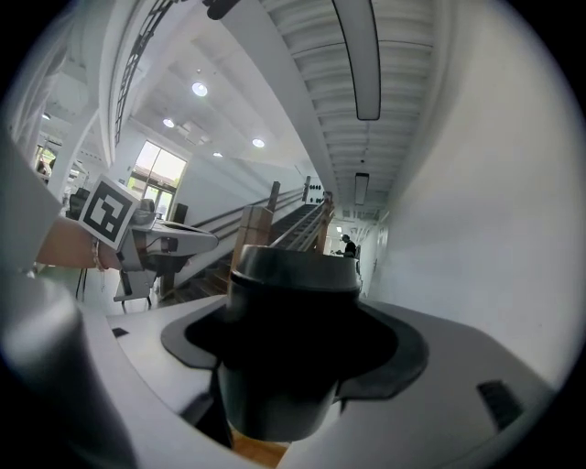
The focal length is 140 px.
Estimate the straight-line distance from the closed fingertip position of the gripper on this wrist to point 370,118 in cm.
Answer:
145.1

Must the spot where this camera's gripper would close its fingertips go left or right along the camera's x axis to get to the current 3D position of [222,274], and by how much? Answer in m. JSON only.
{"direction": "left", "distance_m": 1.021}

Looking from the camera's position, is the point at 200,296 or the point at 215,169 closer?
the point at 200,296

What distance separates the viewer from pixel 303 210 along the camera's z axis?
15.832ft

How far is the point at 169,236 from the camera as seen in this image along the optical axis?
0.157 meters

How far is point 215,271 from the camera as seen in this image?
6.486 feet

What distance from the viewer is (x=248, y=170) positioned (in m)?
2.746

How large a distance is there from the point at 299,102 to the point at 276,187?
8.195 ft

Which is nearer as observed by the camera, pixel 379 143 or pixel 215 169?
pixel 379 143

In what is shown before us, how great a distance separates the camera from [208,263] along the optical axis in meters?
2.066

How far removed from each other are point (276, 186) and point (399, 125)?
2936 millimetres

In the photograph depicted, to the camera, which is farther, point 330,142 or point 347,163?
point 347,163

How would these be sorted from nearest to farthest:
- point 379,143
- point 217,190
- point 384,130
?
1. point 384,130
2. point 379,143
3. point 217,190

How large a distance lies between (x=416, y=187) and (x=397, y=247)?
2.963ft

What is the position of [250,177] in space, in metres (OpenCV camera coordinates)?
(-0.858, -1.149, 2.812)

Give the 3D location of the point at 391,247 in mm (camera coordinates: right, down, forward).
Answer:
(1707, 292, 2025)

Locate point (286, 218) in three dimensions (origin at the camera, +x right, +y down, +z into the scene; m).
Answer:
(-0.126, -0.364, 4.144)

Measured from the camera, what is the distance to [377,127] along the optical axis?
126.4 centimetres

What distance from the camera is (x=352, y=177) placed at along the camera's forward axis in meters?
2.484

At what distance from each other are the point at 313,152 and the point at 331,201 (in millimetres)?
1458

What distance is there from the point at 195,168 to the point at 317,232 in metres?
2.315

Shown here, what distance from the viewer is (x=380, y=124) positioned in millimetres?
1198

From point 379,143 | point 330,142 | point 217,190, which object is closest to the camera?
point 379,143

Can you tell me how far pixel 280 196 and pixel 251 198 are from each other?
4.324ft

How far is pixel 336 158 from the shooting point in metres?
2.103

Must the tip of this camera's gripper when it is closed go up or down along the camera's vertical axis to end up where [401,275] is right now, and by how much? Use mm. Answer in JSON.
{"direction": "down", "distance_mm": 487}

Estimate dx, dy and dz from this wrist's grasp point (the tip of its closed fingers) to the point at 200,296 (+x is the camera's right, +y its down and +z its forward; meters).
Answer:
(-1.203, 0.831, 1.457)
